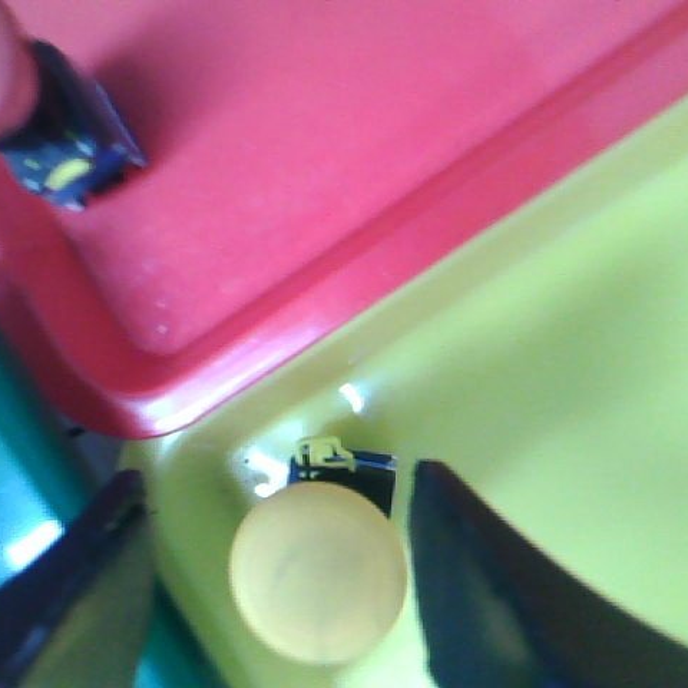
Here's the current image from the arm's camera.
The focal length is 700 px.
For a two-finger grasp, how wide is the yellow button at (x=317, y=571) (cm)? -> Approximately 3.8 centimeters
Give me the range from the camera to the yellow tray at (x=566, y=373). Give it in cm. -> Approximately 21.0 centimeters
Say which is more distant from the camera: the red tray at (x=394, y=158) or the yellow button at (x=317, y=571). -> The red tray
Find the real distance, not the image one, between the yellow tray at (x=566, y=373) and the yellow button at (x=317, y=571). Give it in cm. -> Approximately 10.5 centimeters
